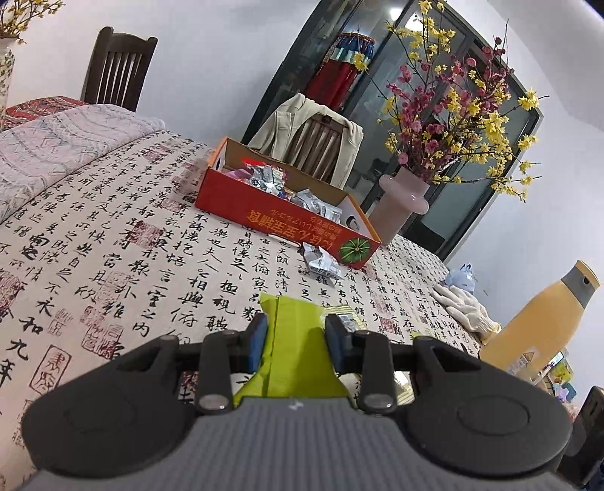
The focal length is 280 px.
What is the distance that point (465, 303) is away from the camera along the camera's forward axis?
0.591 meters

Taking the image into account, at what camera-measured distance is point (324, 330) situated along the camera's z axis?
0.431 ft

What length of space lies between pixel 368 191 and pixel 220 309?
7.571ft

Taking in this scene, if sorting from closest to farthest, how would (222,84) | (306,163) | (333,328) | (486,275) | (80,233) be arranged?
1. (333,328)
2. (80,233)
3. (306,163)
4. (222,84)
5. (486,275)

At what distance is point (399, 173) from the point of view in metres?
0.646

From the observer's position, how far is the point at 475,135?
521 millimetres

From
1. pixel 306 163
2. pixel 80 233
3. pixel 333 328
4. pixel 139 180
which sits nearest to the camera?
pixel 333 328

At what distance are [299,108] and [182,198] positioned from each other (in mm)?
991

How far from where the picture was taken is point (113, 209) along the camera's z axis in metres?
0.308

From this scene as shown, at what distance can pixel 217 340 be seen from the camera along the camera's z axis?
0.299ft

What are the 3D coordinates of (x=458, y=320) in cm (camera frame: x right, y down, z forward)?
(37.6, 16.5, 56.7)

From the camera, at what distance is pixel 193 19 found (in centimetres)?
119.9

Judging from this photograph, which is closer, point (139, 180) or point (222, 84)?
point (139, 180)

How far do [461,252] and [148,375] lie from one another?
120.72 inches

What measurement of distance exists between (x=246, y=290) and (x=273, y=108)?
1.761m

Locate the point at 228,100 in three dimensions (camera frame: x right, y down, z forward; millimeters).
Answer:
(-457, -997, 1655)

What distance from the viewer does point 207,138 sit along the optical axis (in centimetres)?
176.5

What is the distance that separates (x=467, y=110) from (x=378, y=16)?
5.730ft

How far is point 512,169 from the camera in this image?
2.129 m

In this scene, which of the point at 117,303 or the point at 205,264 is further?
the point at 205,264

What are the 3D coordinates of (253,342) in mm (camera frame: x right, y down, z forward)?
(-16, 34, 101)

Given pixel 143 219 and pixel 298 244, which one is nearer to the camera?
pixel 143 219

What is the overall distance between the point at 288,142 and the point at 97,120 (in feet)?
3.109
